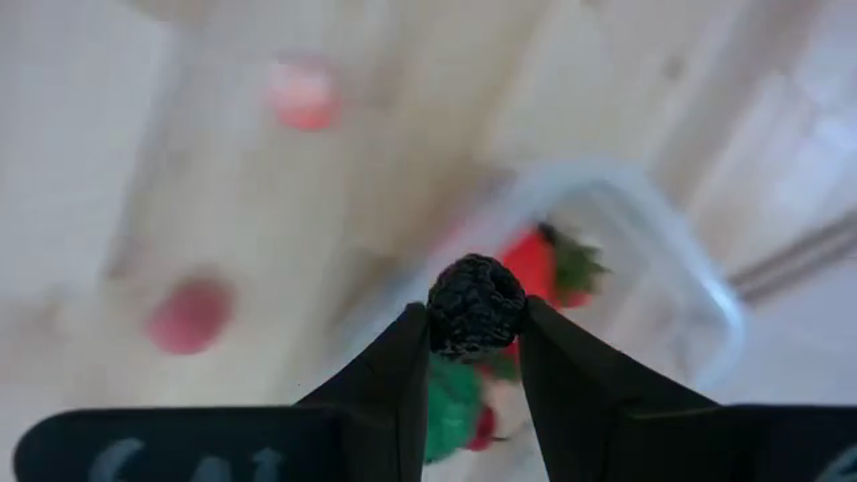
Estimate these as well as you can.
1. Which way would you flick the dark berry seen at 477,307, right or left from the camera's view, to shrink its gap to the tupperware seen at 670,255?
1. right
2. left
1.
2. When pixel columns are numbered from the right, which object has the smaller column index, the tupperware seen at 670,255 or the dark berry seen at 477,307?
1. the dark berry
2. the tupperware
2.
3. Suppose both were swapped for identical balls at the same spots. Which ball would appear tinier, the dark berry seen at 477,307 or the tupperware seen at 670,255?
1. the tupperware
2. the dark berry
1.
